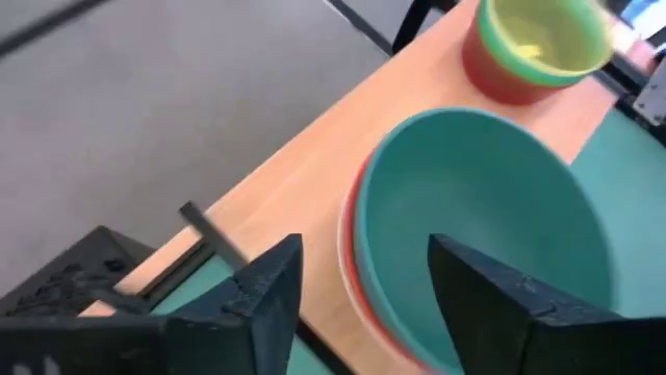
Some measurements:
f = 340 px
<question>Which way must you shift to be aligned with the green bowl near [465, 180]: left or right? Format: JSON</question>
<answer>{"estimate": "right"}</answer>
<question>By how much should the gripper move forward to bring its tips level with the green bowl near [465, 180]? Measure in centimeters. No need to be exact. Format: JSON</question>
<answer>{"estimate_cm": 13}</answer>
